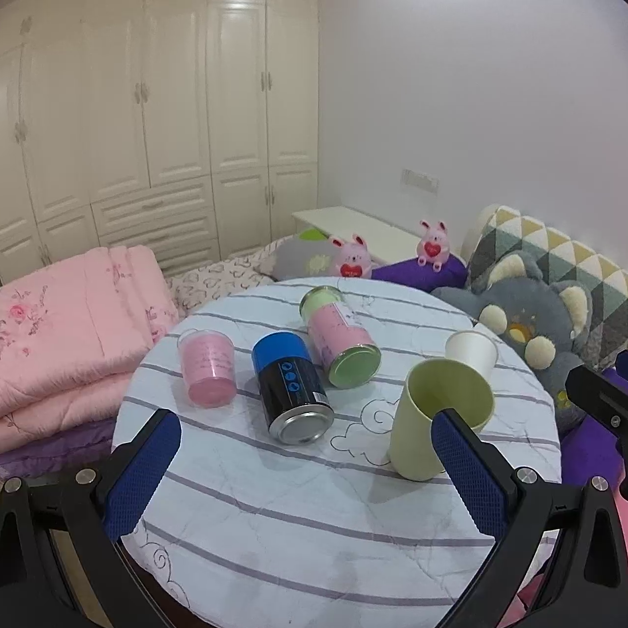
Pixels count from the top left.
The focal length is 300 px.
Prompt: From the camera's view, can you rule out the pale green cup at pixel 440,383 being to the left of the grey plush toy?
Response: no

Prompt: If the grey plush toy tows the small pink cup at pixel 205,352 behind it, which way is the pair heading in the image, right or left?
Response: right

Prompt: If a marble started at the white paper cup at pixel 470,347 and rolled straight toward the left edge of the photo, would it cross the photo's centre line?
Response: yes

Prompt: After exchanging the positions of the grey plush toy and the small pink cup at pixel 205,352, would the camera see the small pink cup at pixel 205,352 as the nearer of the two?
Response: no

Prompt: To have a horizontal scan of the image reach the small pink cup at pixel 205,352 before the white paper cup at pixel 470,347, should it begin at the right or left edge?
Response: left

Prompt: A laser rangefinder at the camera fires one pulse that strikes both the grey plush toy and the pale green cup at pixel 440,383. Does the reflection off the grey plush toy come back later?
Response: yes

